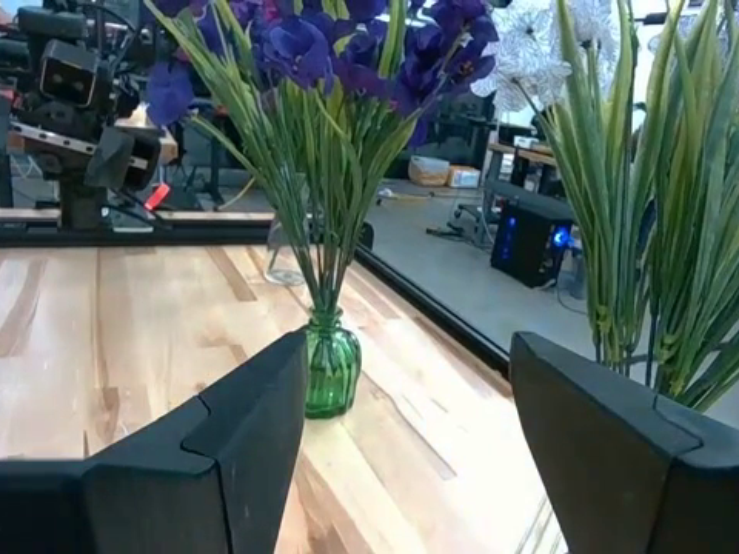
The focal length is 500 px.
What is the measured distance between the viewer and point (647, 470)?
63 mm

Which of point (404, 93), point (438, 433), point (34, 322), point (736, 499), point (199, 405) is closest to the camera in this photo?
point (736, 499)

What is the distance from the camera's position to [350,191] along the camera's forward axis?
12.02 inches

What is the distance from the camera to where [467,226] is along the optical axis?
174.98 inches

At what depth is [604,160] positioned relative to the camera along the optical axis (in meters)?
0.20

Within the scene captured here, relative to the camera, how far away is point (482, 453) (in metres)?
0.38

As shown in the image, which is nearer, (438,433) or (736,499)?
(736,499)

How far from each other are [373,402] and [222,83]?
0.27 metres

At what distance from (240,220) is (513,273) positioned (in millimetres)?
3012

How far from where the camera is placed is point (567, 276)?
3.44 metres

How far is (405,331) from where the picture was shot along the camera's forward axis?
1.829 feet

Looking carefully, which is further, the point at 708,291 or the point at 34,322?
the point at 34,322

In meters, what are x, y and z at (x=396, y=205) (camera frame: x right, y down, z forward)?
(0.265, -0.703, 4.899)

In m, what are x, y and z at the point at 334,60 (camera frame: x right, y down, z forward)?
(-0.016, -0.101, 0.232)

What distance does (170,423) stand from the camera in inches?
2.60

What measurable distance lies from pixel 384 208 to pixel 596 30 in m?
4.54

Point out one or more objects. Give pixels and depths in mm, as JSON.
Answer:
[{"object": "wooden tabletop", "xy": [39, 339], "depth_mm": 442}]

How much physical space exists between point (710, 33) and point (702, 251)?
3.19 inches
